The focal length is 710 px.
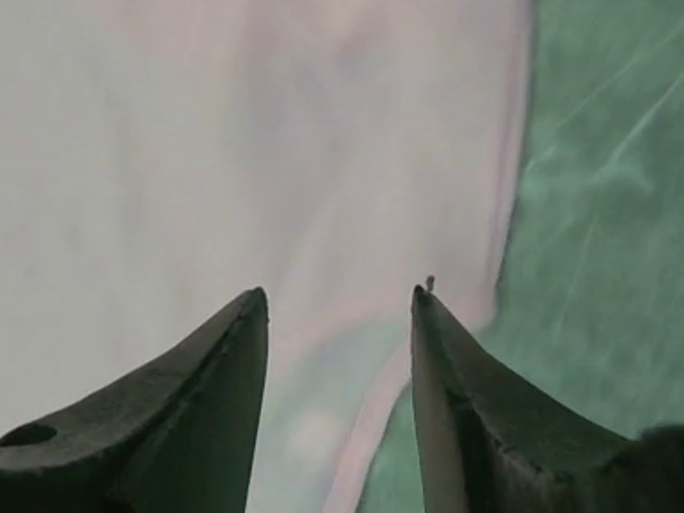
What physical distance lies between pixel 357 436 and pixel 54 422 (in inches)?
9.52

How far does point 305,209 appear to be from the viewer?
0.938 feet

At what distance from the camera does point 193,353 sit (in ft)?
0.360

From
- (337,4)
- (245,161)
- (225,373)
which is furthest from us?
(245,161)

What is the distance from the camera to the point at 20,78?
0.910 feet

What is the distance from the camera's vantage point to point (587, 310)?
29.1 cm

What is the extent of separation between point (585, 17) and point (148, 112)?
17.1 cm

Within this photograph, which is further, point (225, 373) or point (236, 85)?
point (236, 85)

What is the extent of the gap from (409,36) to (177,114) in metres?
0.095

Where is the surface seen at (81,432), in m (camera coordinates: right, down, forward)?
(-0.028, 0.019, 0.079)

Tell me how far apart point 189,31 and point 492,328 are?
0.170m

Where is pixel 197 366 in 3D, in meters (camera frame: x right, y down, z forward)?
(-0.021, 0.016, 0.103)

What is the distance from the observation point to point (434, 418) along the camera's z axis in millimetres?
101

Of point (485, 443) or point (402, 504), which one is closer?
point (485, 443)

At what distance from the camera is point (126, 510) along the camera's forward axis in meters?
0.066

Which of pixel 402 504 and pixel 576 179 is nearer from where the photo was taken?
pixel 576 179

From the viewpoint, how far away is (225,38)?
0.268 meters

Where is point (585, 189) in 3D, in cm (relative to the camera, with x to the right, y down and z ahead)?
(9.6, -2.6, 27.6)

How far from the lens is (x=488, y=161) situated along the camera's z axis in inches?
10.82

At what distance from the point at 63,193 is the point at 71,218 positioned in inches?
0.42

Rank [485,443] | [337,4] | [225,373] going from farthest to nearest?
[337,4]
[225,373]
[485,443]

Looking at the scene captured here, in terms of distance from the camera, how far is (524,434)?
0.076m
